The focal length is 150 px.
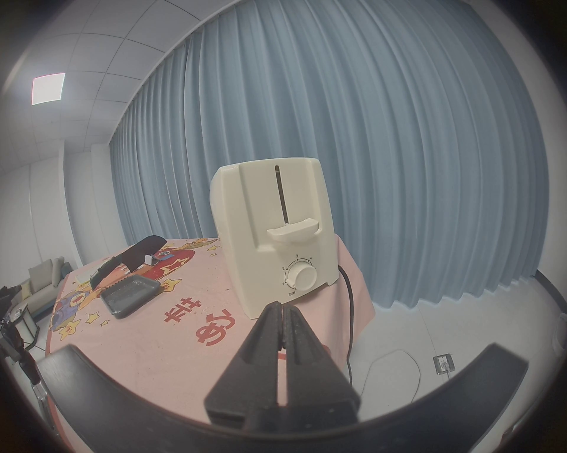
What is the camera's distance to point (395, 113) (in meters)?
0.584

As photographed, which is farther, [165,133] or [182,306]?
[165,133]

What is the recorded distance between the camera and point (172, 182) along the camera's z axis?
50.77 inches

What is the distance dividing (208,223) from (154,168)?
1.046 meters

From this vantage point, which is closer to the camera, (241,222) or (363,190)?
(241,222)

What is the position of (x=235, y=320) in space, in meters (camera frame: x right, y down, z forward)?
(-0.054, 0.107, 0.154)

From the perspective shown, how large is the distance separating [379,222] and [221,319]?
3.021 feet

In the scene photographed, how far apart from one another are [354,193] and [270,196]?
2.592 ft

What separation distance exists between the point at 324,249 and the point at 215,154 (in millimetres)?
1201

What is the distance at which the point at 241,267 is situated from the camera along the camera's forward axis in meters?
0.139

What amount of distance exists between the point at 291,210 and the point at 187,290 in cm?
22.2

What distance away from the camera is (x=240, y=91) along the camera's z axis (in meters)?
0.811

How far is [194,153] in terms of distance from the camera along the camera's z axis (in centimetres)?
108.3

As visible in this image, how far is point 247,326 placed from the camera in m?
0.143

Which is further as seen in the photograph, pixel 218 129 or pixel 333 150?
pixel 218 129

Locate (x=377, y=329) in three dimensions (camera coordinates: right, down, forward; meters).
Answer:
(0.593, 0.647, 0.753)

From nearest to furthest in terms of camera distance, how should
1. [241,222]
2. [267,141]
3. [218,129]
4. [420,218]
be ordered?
[241,222] → [420,218] → [267,141] → [218,129]

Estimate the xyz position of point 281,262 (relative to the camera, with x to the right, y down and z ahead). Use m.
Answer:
(-0.001, 0.036, 0.149)

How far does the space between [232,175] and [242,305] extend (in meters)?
0.143

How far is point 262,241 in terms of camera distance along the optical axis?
14.2 cm

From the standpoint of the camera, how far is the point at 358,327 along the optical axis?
0.988ft

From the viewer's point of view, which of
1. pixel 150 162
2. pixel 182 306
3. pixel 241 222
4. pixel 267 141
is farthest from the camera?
pixel 150 162

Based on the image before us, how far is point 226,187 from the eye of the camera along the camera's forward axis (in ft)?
0.414
